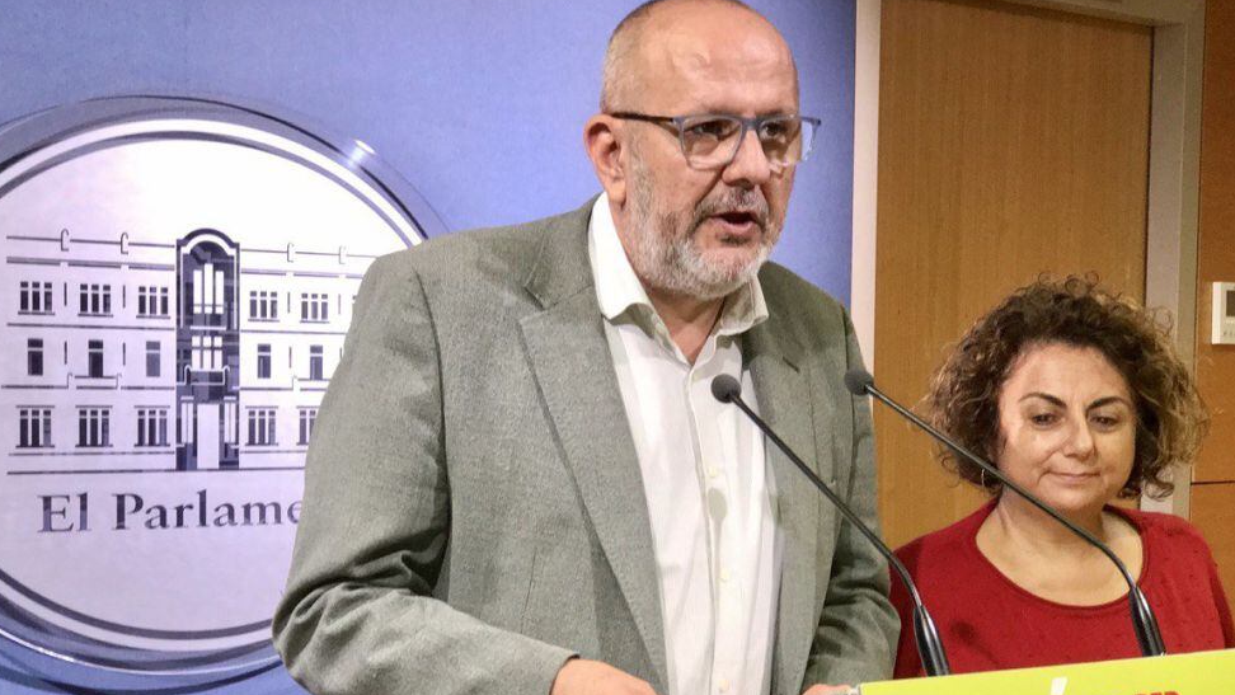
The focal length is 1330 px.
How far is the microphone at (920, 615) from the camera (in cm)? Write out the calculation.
Edges: (722, 374), (947, 665)
True size across the view ≈ 27.5 cm
Apparent size = √((947 - 722)² + (665 - 374)²) = 368 px
Depth = focal length · true size / apparent size = 1330 · 27.5 / 368 = 99.4 cm
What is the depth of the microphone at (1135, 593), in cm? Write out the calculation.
Edges: (851, 369), (1166, 654)
True size across the view ≈ 33.7 cm
Apparent size = √((1166 - 851)² + (654 - 369)²) = 425 px
Depth = focal length · true size / apparent size = 1330 · 33.7 / 425 = 105.5 cm
